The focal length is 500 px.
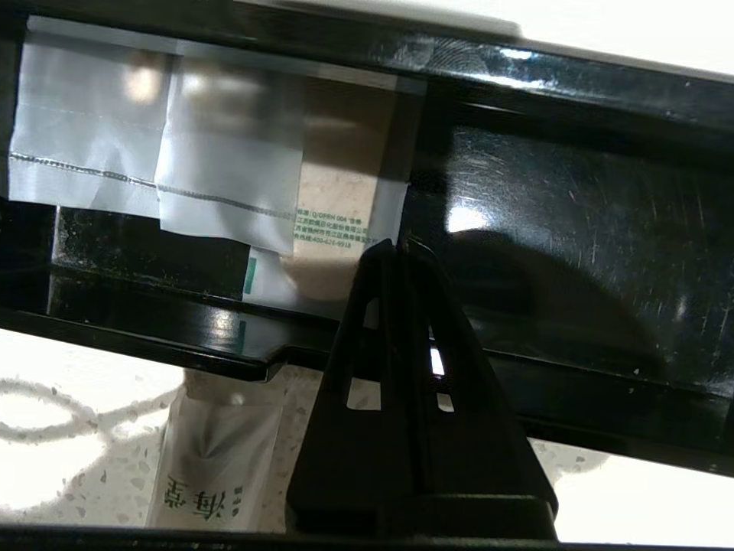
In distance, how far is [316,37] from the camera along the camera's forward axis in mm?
101

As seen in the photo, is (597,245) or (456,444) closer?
(456,444)

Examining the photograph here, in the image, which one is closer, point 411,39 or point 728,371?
point 411,39

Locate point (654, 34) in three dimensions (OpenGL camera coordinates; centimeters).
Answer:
(7.8, 6.6, -13.7)

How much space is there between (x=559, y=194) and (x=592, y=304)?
1.31 inches

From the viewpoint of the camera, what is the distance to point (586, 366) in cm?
14.6

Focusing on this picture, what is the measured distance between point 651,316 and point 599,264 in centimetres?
2.2

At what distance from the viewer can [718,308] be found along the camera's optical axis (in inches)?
5.61

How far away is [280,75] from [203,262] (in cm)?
5.8

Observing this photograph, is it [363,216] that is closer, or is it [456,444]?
[456,444]

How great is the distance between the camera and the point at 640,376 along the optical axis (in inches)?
5.73

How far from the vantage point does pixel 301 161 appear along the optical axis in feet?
0.464

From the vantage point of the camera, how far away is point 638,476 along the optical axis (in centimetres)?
16.8

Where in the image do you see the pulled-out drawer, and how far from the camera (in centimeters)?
(600, 253), 14.3 centimeters

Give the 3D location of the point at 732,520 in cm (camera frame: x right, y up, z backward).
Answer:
(12.5, -8.4, -17.1)

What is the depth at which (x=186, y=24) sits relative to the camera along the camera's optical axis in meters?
0.102

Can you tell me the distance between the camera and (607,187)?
0.141 metres

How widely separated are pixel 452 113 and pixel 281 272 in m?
0.066
